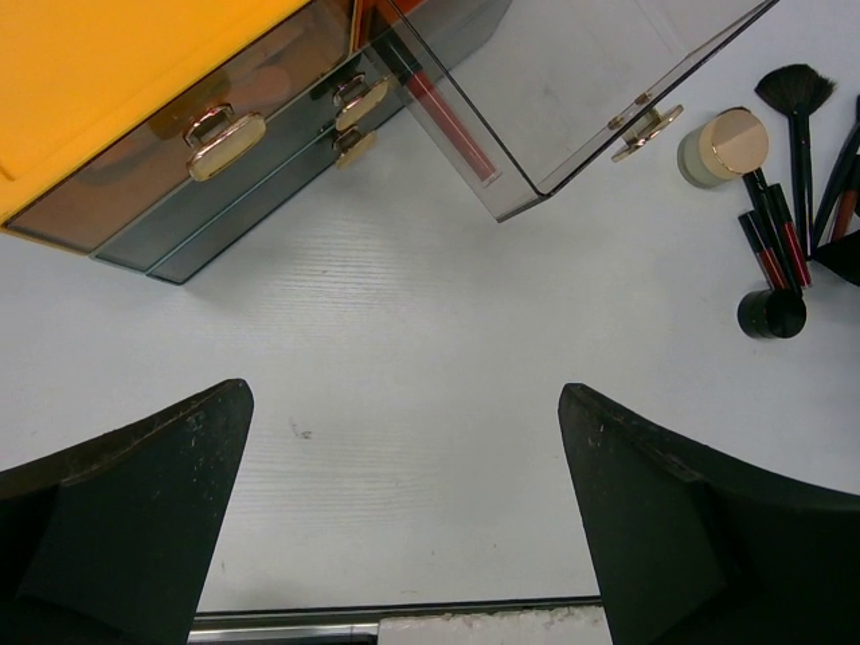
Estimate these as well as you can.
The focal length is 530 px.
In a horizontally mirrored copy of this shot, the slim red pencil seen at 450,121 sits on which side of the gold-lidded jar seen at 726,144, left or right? Right
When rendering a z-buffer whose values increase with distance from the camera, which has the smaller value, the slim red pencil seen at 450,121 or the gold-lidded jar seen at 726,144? The slim red pencil
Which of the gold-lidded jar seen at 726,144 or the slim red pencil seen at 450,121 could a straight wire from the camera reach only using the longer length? The gold-lidded jar
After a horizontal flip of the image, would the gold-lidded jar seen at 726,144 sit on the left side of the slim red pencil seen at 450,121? Yes
